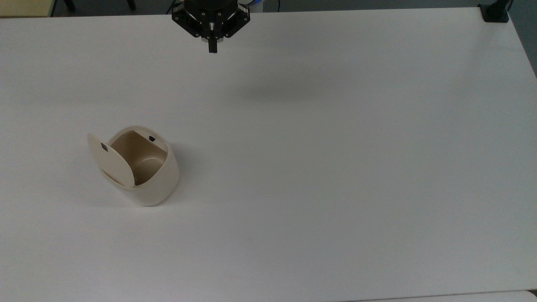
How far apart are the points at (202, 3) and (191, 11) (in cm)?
4.8
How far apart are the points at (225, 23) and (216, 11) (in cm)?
5.5
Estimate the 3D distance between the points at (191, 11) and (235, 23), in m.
0.07
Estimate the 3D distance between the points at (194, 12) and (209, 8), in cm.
5.0
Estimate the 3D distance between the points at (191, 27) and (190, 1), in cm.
5.5
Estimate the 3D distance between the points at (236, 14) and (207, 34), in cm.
6.2
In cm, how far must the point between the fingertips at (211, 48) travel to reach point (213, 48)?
1.7
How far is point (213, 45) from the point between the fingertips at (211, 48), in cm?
2.5
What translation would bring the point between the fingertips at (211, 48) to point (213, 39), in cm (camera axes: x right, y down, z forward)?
0.8, -0.6, -3.6
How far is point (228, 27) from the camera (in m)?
0.64
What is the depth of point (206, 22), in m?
0.60
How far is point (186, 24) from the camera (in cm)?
61.3
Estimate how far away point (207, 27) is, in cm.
61.7
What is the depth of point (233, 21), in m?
0.63
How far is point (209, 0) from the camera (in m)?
0.54
